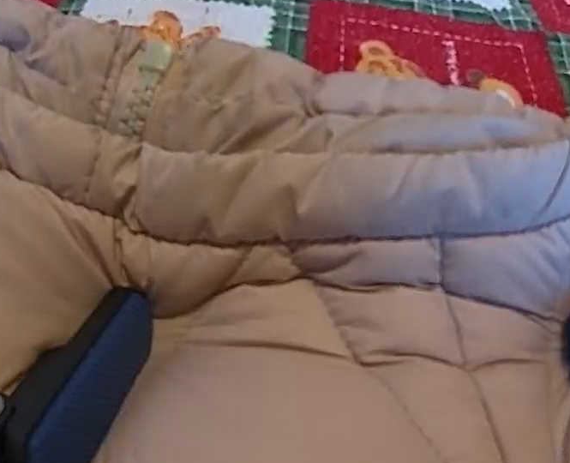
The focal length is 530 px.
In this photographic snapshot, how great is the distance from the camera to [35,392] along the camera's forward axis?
76 mm

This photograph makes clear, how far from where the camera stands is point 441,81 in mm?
164

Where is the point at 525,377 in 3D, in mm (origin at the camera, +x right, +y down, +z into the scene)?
(46, 30, 94)

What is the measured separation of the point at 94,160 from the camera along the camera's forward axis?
10.9 centimetres

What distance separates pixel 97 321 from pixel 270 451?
0.039m

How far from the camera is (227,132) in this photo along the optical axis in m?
0.110

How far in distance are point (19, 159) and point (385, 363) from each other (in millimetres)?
88

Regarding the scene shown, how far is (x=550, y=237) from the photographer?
0.099 meters

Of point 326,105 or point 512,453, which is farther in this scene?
point 326,105

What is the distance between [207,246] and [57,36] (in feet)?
0.226

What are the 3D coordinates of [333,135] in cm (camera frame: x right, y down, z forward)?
(1.0, -1.9, 10.5)

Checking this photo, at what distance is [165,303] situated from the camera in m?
0.108

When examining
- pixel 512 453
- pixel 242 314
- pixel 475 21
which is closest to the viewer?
pixel 512 453

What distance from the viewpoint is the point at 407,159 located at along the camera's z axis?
98 millimetres

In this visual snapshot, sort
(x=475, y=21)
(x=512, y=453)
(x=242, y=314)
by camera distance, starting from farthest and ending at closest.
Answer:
(x=475, y=21) > (x=242, y=314) > (x=512, y=453)

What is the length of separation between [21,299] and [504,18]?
0.635ft

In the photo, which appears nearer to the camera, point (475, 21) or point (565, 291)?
point (565, 291)

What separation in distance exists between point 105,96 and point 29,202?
0.031 meters

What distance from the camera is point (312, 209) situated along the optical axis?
100 mm

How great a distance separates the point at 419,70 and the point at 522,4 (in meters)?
0.075

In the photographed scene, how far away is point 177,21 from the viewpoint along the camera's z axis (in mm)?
168

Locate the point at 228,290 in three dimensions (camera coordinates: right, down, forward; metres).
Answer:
(-0.012, 0.012, 0.108)

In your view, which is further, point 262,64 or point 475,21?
point 475,21
